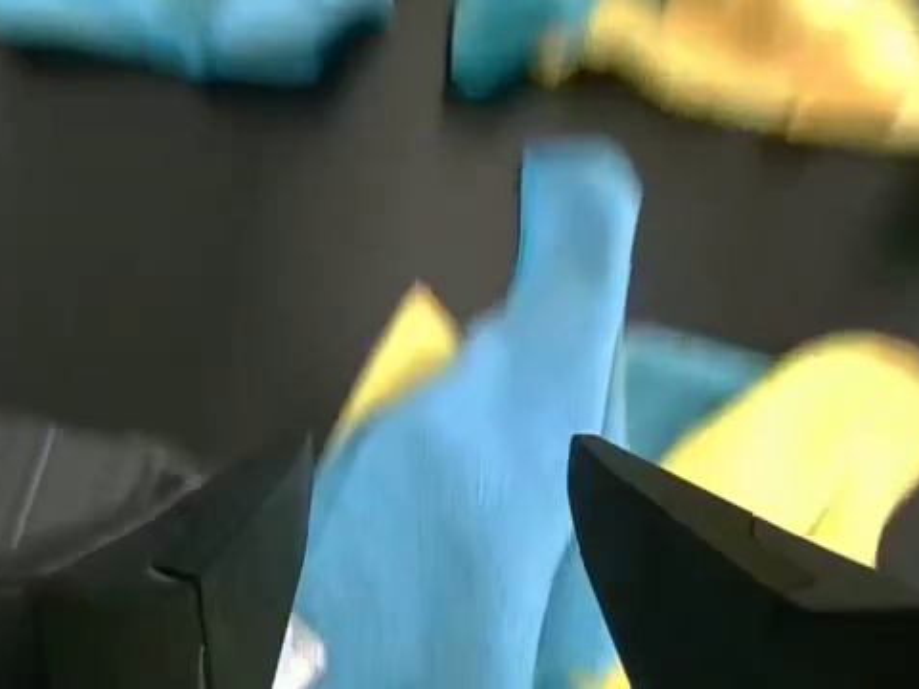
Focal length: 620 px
Rotating the image by a half turn, which half holds the yellow microfiber towel at pixel x=841, y=73, right or left? Format: JSON Answer: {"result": "left"}
Moving the yellow microfiber towel at pixel x=841, y=73 away from the photo's centre by pushing: which side is the pusher on, right or left? Format: JSON Answer: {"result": "left"}
If you cut the picture in two and binned the half without the part of the teal microfiber towel at pixel x=251, y=41, which half, right or left, did you bin? Format: JSON Answer: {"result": "right"}
